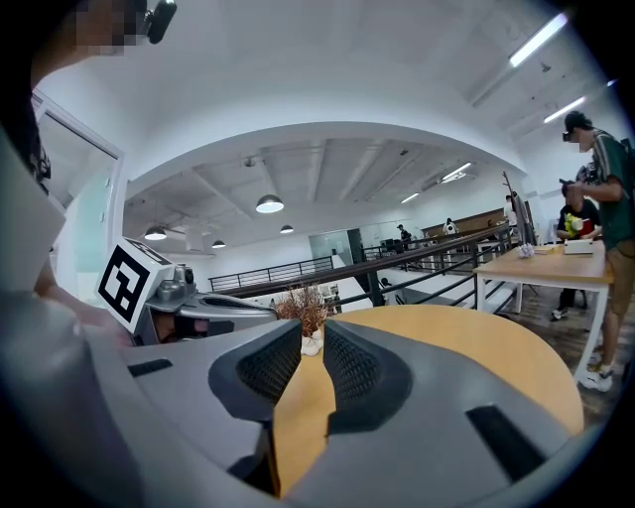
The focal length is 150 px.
> Which object lies further away from the lens, the spot at pixel (x=418, y=175) or the white pot located at (x=313, y=344)? Answer in a sentence.
I'd go with the spot at pixel (x=418, y=175).
> how far away is the white pot located at (x=313, y=344) from the spot at pixel (x=389, y=233)
Answer in a sentence.
It comes to 6.32 m.
> Can you see whether the spot at pixel (x=268, y=290) or the spot at pixel (x=389, y=233) is farther from the camera? Answer in a sentence.
That would be the spot at pixel (x=389, y=233).
> I'd like the distance from the camera to the spot at pixel (x=344, y=210). Tell me briefly.
Maybe 5.86 m.
